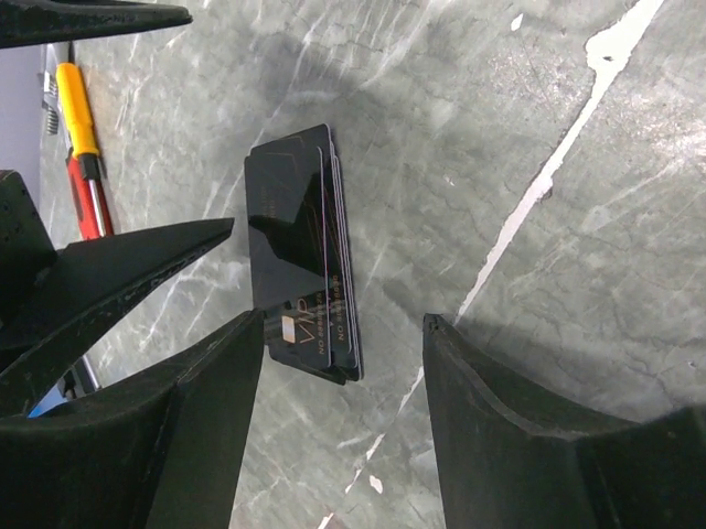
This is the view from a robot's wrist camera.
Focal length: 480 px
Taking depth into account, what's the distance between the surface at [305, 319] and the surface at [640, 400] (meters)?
0.124 meters
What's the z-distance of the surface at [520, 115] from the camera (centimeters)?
12.4 centimeters
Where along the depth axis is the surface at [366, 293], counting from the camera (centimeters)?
17.4 centimeters
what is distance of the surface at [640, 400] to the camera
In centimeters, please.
11.1 centimeters
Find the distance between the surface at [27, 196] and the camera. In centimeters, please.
19.8 centimeters
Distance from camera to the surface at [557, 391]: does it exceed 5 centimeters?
yes
